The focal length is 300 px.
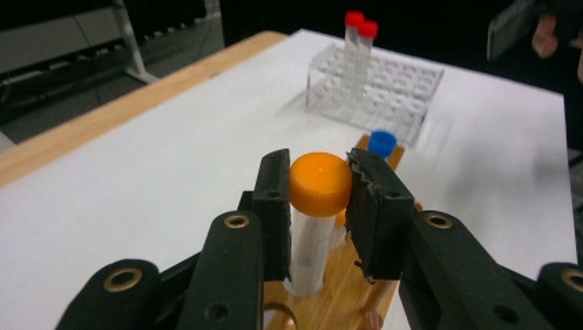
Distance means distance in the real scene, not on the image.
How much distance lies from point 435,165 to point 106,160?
379mm

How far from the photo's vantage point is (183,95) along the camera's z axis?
17.63 inches

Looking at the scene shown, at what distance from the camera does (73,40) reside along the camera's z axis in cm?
145.6

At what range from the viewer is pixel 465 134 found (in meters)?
0.40

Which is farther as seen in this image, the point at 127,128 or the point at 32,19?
the point at 32,19

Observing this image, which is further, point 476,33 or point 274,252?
point 476,33

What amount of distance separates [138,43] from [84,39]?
709mm

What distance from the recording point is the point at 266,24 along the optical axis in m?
1.40

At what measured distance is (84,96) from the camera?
1608 millimetres

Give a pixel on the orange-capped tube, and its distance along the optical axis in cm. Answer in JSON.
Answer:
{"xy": [316, 206], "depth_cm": 9.0}

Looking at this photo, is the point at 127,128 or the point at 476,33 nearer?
the point at 127,128

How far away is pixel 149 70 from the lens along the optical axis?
1858 millimetres

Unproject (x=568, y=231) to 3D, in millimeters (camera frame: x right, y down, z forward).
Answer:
(265, 63, 284)

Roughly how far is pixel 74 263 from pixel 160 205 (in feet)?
0.27

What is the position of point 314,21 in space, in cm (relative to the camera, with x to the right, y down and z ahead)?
(9.2, -58.3, 120.4)

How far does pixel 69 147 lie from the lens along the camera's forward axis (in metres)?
0.38

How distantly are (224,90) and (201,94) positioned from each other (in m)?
0.04

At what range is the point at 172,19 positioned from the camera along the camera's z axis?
7.589 ft
